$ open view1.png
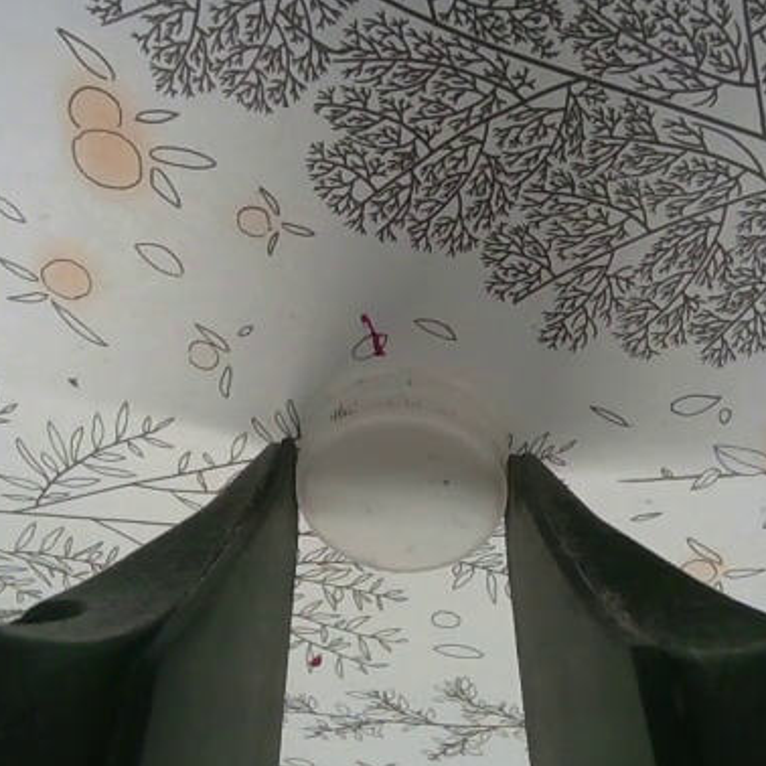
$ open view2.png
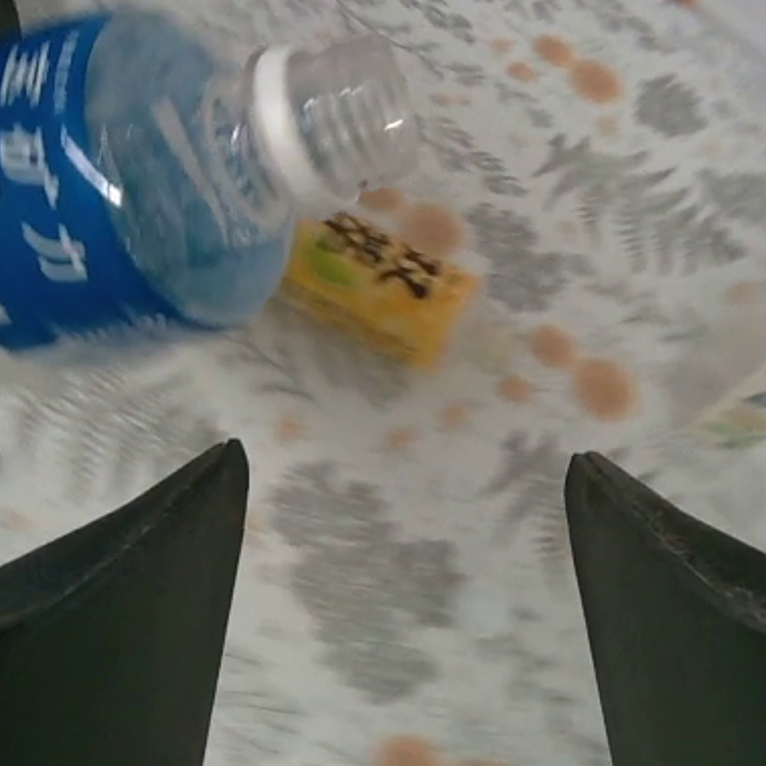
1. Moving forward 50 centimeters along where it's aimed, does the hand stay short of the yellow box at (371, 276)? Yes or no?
no
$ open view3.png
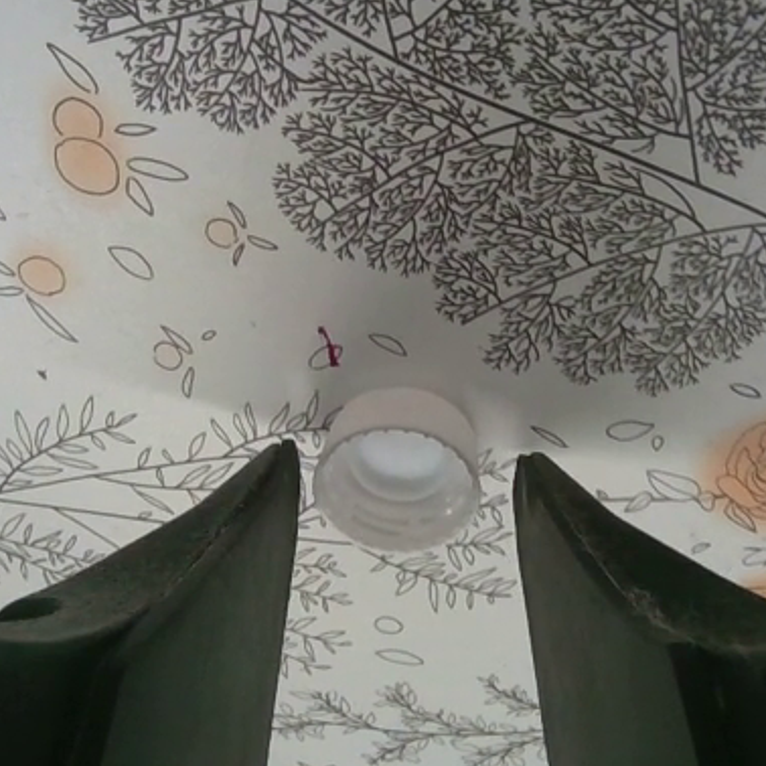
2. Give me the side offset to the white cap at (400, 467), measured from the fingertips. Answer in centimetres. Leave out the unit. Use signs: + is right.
-0.1
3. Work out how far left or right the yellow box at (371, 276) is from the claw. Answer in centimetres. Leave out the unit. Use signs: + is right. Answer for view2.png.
-2.2
